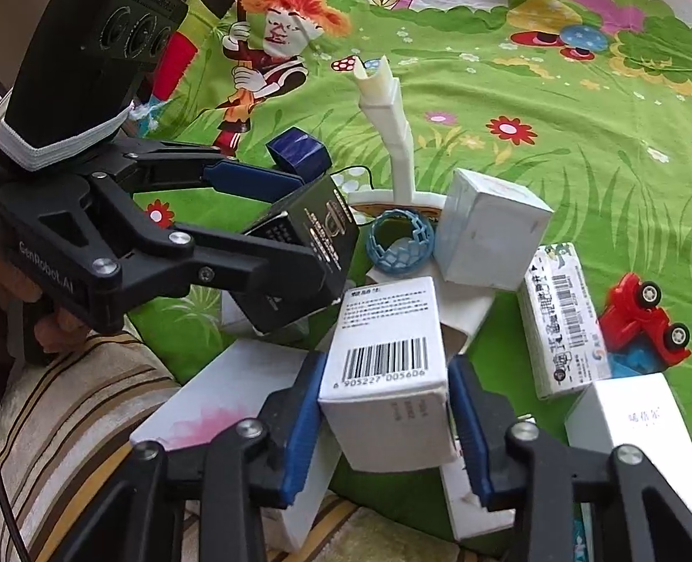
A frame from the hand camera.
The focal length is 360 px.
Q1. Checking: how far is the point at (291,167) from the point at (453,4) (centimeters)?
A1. 31.0

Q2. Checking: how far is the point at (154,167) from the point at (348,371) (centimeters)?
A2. 13.5

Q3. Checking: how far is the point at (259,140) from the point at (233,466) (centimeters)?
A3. 29.1

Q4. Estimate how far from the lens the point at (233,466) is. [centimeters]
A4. 6.8

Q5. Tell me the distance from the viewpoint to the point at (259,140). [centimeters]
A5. 30.2

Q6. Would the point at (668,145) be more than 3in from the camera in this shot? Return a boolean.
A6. true

